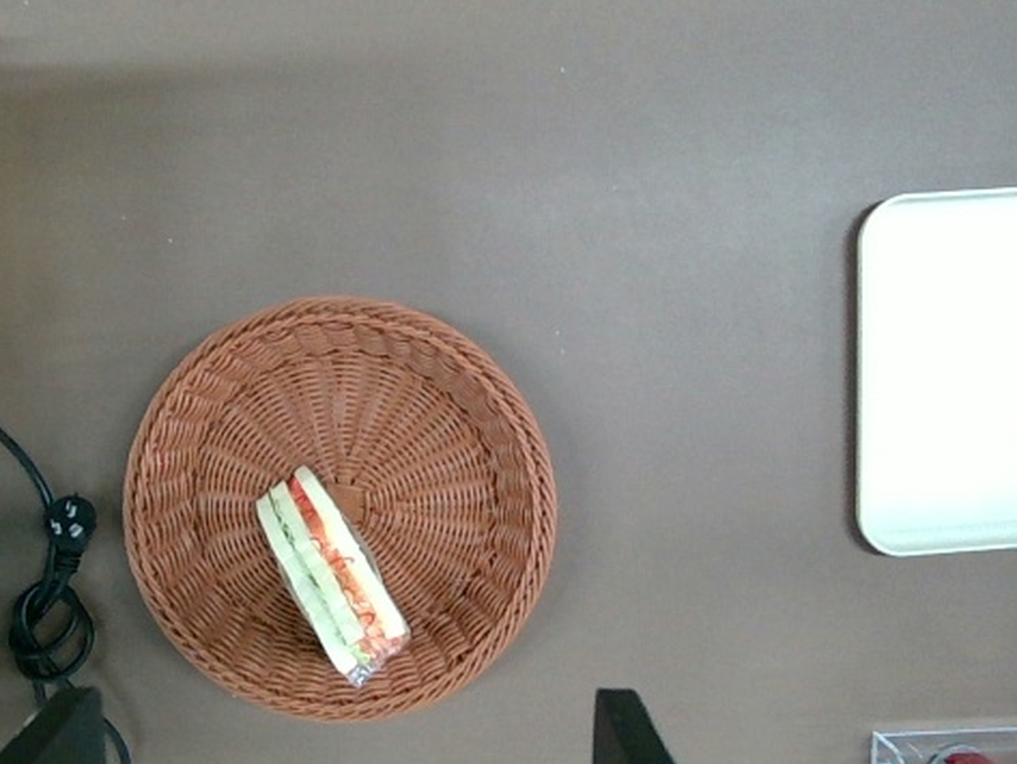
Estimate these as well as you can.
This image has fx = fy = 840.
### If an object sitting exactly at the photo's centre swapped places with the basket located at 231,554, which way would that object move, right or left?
left

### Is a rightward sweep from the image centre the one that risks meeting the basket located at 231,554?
no

